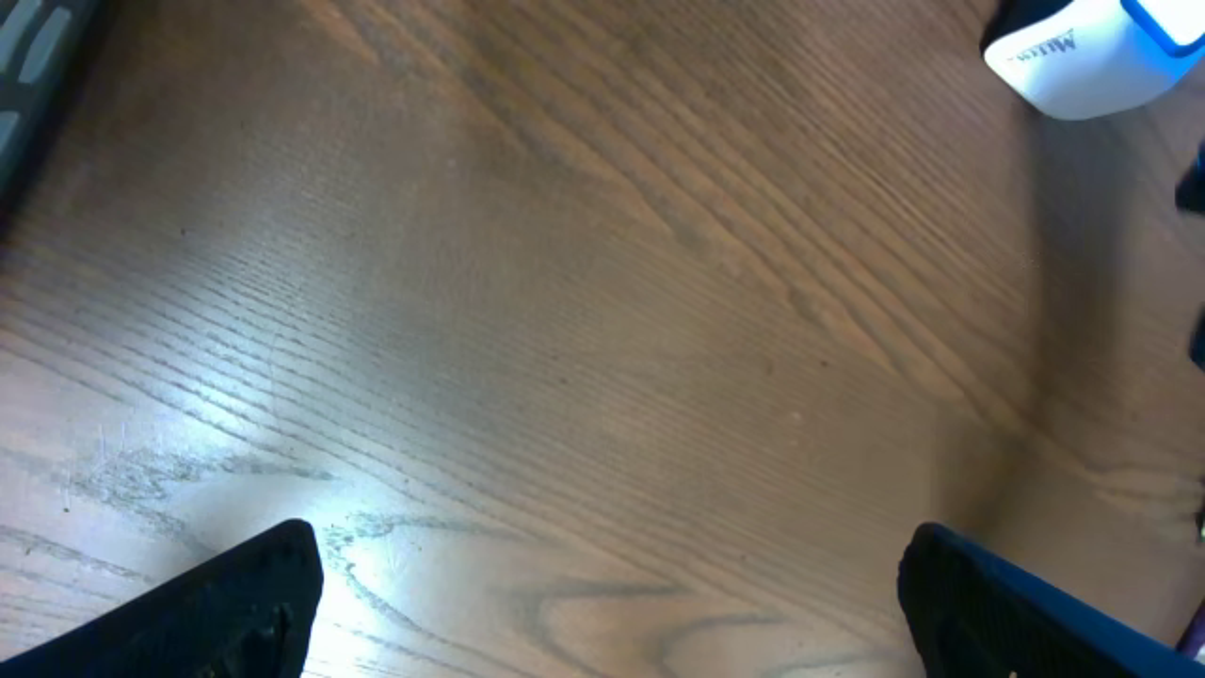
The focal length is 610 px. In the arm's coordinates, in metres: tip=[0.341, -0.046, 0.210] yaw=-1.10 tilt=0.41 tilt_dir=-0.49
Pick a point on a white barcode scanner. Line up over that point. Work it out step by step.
White barcode scanner: pixel (1089, 55)
Going straight down, the gripper lands at: (452, 314)
Gap right in the picture ≈ 0.326 m
Gap up in the picture ≈ 0.134 m
Picture right, in the arm's axes = (cos(yaw), sin(yaw)) = (cos(-1.10), sin(-1.10)) = (0.454, -0.891)
Picture up, in the arm's axes = (-sin(yaw), cos(yaw)) = (0.891, 0.454)
Move = gap right * picture right + gap up * picture up = 0.326 * (0.454, -0.891) + 0.134 * (0.891, 0.454) = (0.267, -0.230) m
Goal = tip + move = (0.341, -0.046) + (0.267, -0.230) = (0.608, -0.276) m
Distance to move = sqrt(0.267^2 + (-0.230)^2) = 0.352 m
Lined up to begin with (within 0.02 m)? 0.352 >= 0.02, so no
